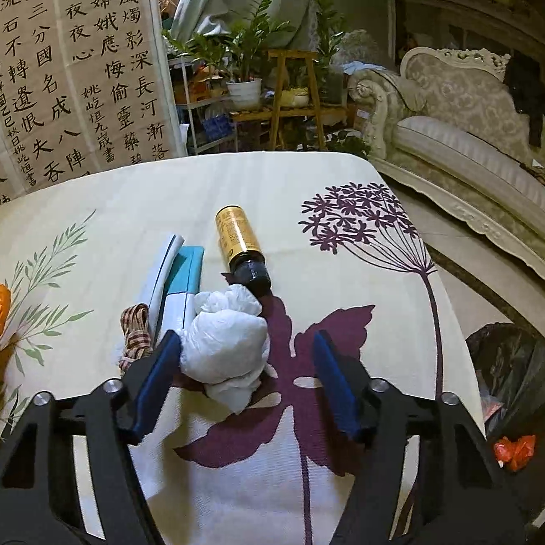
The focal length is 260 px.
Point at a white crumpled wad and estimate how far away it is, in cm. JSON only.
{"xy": [226, 340], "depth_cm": 10.3}
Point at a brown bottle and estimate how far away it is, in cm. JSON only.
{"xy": [240, 242], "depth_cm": 16.2}
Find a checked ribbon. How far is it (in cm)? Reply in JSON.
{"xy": [137, 330], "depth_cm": 12.7}
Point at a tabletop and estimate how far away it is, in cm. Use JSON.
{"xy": [351, 176], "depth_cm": 24.7}
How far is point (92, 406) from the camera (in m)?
0.06
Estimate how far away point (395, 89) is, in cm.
94.5
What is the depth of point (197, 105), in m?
1.04
